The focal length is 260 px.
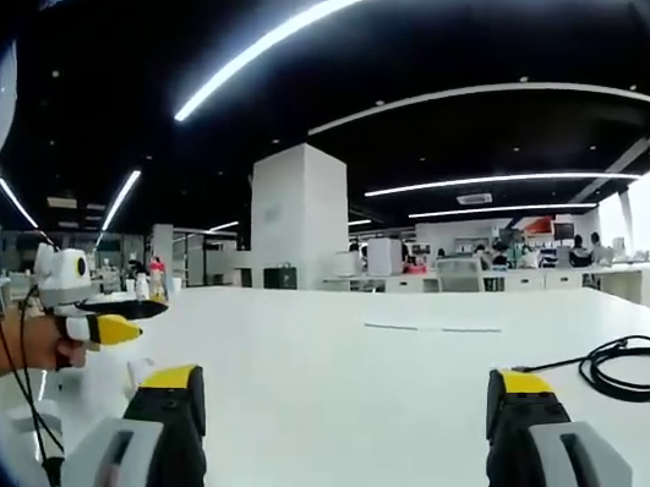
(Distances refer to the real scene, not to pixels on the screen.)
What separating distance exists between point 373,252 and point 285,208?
1433 mm

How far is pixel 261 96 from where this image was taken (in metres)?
2.534

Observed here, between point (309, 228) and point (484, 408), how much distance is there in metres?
3.264

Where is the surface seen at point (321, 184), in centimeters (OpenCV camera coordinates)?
(-5.8, -86.1, 369.0)

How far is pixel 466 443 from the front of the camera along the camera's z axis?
0.411 feet

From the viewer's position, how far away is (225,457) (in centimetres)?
12.9

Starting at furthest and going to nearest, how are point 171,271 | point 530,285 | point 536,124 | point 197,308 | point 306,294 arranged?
point 171,271, point 536,124, point 530,285, point 306,294, point 197,308

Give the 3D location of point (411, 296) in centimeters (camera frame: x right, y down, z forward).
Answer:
(36.0, 22.0, 101.6)

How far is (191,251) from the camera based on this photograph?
592.3 centimetres

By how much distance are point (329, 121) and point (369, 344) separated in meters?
3.217

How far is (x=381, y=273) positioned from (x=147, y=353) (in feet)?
8.362

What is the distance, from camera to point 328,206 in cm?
377.5

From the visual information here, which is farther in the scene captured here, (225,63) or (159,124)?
(159,124)

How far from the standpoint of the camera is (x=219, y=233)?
588.4cm

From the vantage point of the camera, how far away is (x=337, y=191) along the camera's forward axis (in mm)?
3989

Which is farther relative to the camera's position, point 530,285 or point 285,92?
point 285,92

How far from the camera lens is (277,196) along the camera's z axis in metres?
3.658

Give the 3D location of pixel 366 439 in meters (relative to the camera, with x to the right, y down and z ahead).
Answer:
(0.029, 0.151, 0.155)

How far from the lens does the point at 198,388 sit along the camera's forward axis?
0.295 ft

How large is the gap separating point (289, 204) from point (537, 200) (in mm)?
5415

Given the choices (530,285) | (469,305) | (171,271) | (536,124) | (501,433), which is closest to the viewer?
(501,433)

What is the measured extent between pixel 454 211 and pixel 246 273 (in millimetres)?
4338

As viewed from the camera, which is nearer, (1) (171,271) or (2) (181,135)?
(2) (181,135)
